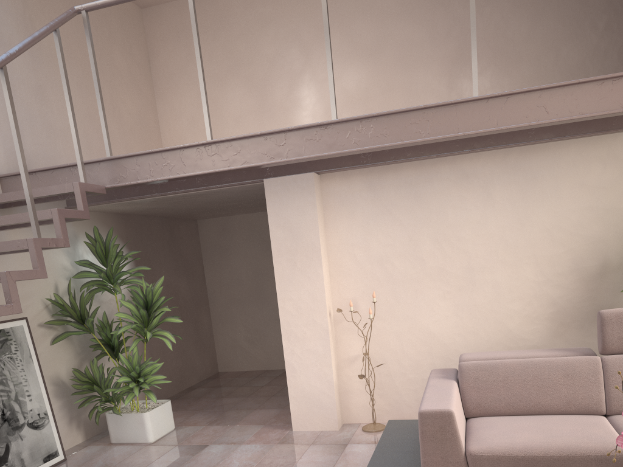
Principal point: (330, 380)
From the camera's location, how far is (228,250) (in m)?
7.13

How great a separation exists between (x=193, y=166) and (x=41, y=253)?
1.15 m

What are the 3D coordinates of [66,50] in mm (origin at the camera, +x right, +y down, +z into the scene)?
(-2355, -2950, 4927)

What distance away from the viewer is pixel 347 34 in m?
5.65

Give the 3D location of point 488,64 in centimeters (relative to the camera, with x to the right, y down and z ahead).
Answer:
(155, -310, 541)

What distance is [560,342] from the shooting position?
414cm

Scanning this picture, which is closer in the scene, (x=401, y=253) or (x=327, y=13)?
(x=327, y=13)

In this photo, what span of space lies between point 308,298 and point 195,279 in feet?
10.4

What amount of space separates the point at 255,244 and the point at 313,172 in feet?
9.98

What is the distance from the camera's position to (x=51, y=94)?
4729 millimetres

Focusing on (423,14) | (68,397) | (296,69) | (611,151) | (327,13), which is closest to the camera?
(327,13)

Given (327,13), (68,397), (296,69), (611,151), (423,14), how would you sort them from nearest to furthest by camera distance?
1. (327,13)
2. (611,151)
3. (68,397)
4. (423,14)
5. (296,69)

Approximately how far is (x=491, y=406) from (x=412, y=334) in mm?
1289

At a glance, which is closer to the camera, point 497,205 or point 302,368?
point 497,205

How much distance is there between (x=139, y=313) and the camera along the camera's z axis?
15.0ft

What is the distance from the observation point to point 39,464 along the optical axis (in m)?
4.21

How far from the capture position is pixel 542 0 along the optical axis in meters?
5.17

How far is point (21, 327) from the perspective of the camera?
4188 millimetres

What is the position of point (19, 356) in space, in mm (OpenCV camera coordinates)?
(-2334, -186, 4138)

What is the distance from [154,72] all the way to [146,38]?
36 centimetres

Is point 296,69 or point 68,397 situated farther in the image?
point 296,69

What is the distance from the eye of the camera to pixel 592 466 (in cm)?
268

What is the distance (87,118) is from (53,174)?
1478 mm
